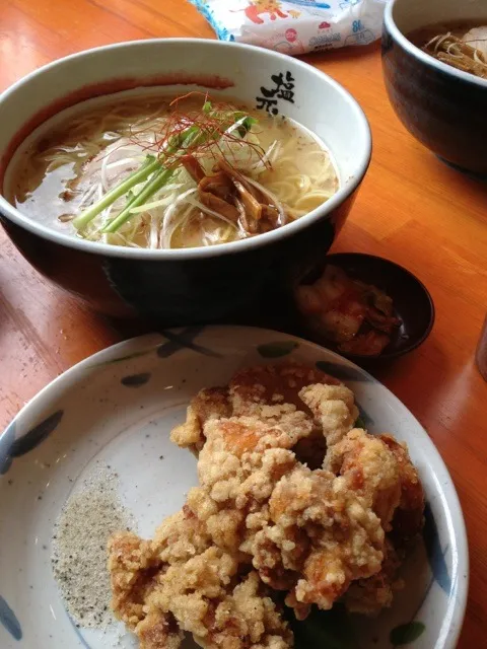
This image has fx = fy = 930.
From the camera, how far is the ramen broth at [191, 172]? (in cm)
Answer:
49.1 centimetres
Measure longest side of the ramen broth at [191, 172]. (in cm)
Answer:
17.5 centimetres
